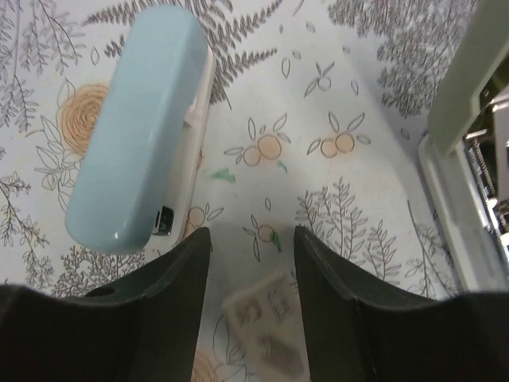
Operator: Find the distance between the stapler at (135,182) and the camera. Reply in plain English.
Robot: The distance between the camera and the stapler at (135,182) comes out to 111 mm.
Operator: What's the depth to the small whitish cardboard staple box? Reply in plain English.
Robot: The scene depth at the small whitish cardboard staple box is 153 mm.
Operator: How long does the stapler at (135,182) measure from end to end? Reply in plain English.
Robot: Measured end to end, the stapler at (135,182) is approximately 98 mm.
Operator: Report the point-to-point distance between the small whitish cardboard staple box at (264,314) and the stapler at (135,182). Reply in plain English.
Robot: A string stretched from the small whitish cardboard staple box at (264,314) to the stapler at (135,182) would measure 89 mm.
